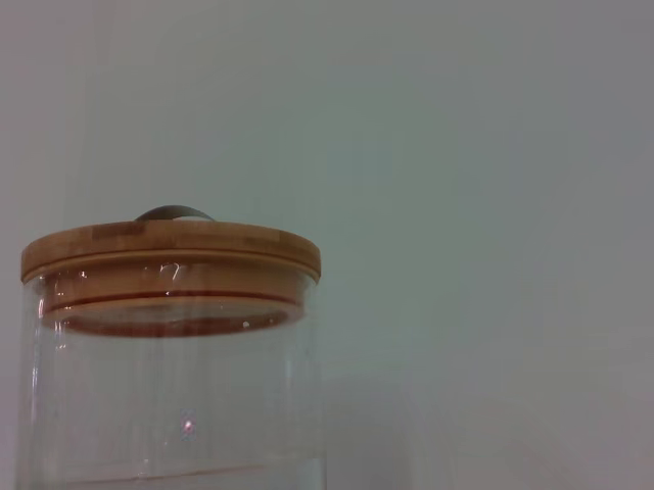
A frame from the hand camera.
**Question:** Distance from the surface at x=212, y=58 to the surface at x=621, y=43?
a) 0.15 m
b) 0.31 m
**Answer:** b

**Question:** Relative to the camera, is the surface at x=57, y=292 nearer than the surface at x=212, y=58?
a) No
b) Yes
**Answer:** b

**Question:** how far between the surface at x=97, y=373 and the surface at x=168, y=214
a) 0.17 m
b) 0.09 m
**Answer:** b

**Question:** Pick the farther one: the surface at x=320, y=100 or the surface at x=293, y=380.
a) the surface at x=320, y=100
b) the surface at x=293, y=380
**Answer:** a

**Question:** Given the surface at x=97, y=373 and the surface at x=621, y=43, return the one closer to the camera.
a) the surface at x=621, y=43
b) the surface at x=97, y=373
**Answer:** b

**Question:** Could you estimate how far the surface at x=168, y=214 is from the camera?
a) 0.15 m
b) 0.33 m
**Answer:** b

**Question:** Between the surface at x=320, y=100 and the surface at x=293, y=380, how far is it?
a) 0.05 m
b) 0.21 m
c) 0.11 m
d) 0.03 m
**Answer:** b

